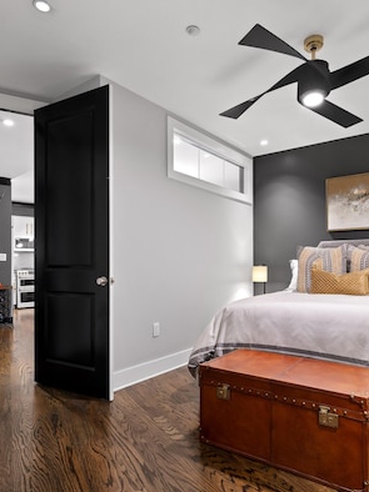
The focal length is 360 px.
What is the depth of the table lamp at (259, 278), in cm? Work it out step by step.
Edge pixels: (259, 265), (259, 294)
Real span ≈ 39.3 cm
Span in the image = 294 - 265 = 29 px
Depth = focal length × real span / span in the image = 360 × 39.3 / 29 = 487.9 cm
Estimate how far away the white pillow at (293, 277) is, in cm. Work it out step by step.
Edge pixels: (295, 259), (291, 291)
Real span ≈ 39.1 cm
Span in the image = √((295 - 291)² + (291 - 259)²) = 32 px
Depth = focal length × real span / span in the image = 360 × 39.1 / 32 = 439.9 cm
